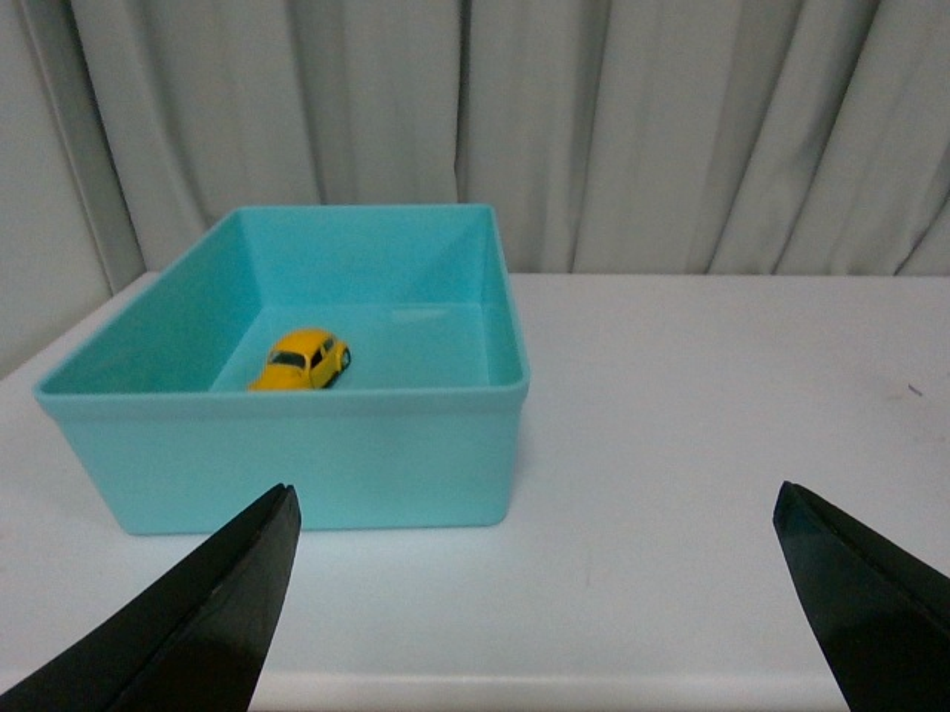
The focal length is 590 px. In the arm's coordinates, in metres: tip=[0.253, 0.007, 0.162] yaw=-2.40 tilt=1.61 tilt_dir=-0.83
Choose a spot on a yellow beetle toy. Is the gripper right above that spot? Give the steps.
Yellow beetle toy: pixel (300, 358)
Spot straight below the gripper: below the image
Gap right in the image ≈ -0.136 m
Gap up in the image ≈ 0.313 m
Image right, in the arm's axes = (cos(yaw), sin(yaw)) = (cos(-2.40), sin(-2.40)) = (-0.737, -0.675)
Image up, in the arm's axes = (-sin(yaw), cos(yaw)) = (0.675, -0.737)
Move = gap right · image right + gap up · image up = -0.136 · (-0.737, -0.675) + 0.313 · (0.675, -0.737) = (0.312, -0.139) m
New position = tip + move = (0.253, 0.007) + (0.312, -0.139) = (0.565, -0.132) m
Length of the move = √(0.312² + (-0.139)²) = 0.342 m
Lined up (within 0.02 m)? 0.342 ≥ 0.02, so no
